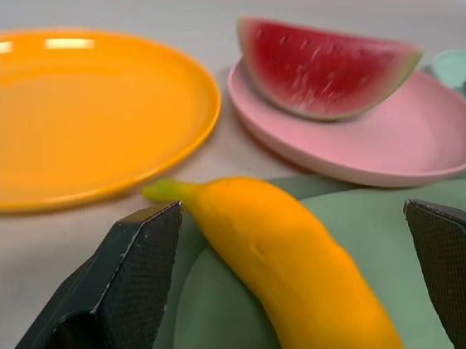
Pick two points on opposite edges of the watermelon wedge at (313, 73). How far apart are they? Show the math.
Real span ≈ 12.0 cm
Endpoints: (240, 61), (398, 87)
Span in the image = √((398 − 240)² + (87 − 61)²) = 160 px
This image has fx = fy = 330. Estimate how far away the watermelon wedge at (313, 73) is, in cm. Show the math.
Distance from the camera = focal length × real span / span in the image = 330 × 12.0 / 160 = 24.8 cm
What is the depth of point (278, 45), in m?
0.232
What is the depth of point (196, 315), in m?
0.137
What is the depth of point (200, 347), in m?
0.128
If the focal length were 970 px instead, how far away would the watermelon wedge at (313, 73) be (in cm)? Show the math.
Distance from the camera = focal length × real span / span in the image = 970 × 12.0 / 160 = 72.8 cm
